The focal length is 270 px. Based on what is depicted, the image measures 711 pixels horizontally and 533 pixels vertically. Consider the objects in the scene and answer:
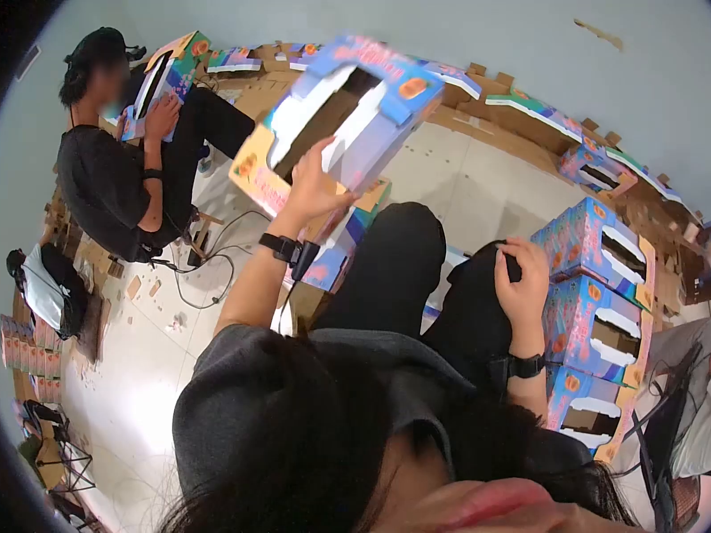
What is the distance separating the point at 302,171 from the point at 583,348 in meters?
0.756

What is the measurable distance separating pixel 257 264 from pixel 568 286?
0.771 metres

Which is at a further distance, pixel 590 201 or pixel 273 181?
pixel 590 201

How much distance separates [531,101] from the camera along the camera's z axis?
0.842 m

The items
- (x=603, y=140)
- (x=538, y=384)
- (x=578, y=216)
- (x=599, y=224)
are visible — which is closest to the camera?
(x=538, y=384)

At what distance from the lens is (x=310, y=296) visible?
500 mm

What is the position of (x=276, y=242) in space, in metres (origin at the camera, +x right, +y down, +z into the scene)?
(-0.122, -0.037, 0.405)

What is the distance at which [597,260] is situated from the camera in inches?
21.14

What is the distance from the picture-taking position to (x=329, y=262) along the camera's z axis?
699 millimetres

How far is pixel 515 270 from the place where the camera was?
339mm

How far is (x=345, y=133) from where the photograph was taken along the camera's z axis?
1.426 ft

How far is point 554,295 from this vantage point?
26.40 inches

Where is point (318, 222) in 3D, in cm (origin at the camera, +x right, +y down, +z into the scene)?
(-6.7, -7.8, 48.3)

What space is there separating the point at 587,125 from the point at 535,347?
1157 millimetres

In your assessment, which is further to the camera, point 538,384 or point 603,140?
point 603,140

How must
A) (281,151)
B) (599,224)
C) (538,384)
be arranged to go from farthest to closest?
(599,224), (281,151), (538,384)

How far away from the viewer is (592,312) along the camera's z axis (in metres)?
0.508

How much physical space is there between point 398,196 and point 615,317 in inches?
36.43

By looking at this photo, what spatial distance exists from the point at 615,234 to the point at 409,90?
2.479 ft

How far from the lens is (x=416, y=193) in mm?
1083

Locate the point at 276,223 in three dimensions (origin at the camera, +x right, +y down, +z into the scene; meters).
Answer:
(-0.125, -0.067, 0.414)

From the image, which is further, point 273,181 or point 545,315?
point 545,315

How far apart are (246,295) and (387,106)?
0.383 m
